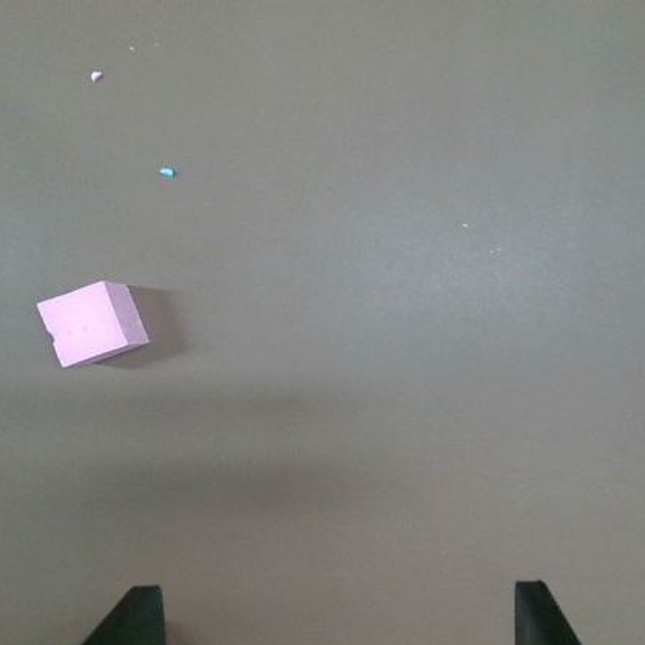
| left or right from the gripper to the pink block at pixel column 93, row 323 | left |
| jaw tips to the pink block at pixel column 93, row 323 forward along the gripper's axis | 14.3in |
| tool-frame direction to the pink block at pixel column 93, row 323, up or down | up |
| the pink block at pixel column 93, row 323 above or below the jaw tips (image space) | above |
